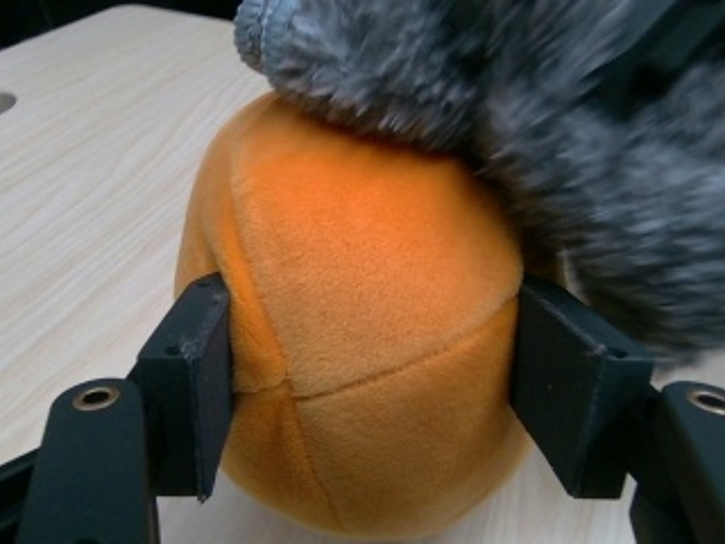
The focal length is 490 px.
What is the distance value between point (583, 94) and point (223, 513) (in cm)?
16.6

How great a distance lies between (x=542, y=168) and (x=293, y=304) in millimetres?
55

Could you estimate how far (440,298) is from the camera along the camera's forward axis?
0.279 ft

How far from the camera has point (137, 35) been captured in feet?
1.580

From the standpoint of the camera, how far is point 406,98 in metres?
0.102

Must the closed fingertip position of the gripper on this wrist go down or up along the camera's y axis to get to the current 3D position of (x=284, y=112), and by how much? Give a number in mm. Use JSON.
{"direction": "up", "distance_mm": 39}

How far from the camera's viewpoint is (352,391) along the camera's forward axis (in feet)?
0.268

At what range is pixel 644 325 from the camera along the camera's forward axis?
4.22 inches

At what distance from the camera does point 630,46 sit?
8.9 cm

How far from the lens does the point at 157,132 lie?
347 millimetres

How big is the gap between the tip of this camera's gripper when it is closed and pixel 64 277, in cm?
20.0

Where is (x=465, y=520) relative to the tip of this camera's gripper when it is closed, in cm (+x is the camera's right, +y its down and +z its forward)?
(3.5, 8.0, 6.1)

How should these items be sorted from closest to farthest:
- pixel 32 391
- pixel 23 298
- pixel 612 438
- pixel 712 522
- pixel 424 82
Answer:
pixel 712 522
pixel 612 438
pixel 424 82
pixel 32 391
pixel 23 298

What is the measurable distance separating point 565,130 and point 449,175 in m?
0.023

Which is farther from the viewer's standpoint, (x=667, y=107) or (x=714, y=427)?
(x=667, y=107)

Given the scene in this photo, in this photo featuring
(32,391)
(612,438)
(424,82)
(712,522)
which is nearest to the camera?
(712,522)

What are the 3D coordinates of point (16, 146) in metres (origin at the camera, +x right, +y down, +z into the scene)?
(-0.242, -0.088, 0.325)

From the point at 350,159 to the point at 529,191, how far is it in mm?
39

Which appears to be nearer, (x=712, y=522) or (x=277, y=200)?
(x=712, y=522)

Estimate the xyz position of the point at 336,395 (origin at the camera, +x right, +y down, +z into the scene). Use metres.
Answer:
(-0.004, 0.021, 0.082)

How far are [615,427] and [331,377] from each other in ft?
0.141

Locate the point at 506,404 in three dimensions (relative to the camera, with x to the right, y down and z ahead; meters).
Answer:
(0.027, 0.025, 0.096)

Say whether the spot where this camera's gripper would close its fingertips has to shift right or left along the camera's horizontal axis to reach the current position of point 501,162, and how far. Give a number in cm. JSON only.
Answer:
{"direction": "right", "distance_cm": 2.7}

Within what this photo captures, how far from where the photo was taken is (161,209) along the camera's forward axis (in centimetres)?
28.5

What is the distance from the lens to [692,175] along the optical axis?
9.4cm

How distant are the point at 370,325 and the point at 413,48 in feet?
0.180

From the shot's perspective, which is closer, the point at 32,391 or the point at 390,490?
the point at 390,490
